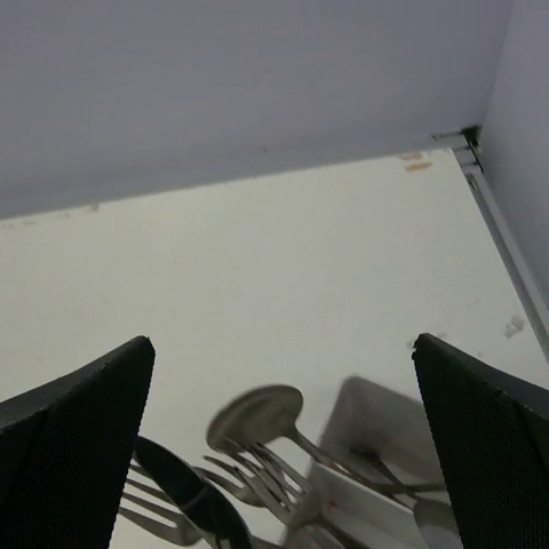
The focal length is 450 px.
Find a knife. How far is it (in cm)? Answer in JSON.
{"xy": [206, 508], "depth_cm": 20.5}
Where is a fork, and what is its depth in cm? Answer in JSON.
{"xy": [297, 508], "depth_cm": 23.6}
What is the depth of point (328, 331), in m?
0.412
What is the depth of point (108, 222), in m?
0.542
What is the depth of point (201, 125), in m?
0.533
